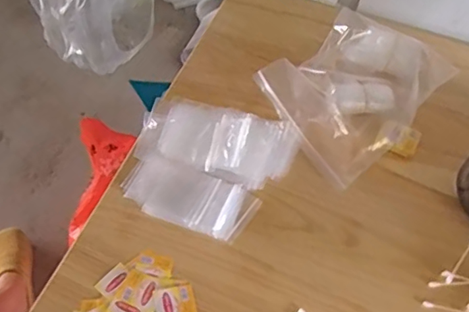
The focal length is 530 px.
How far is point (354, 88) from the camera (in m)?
0.68
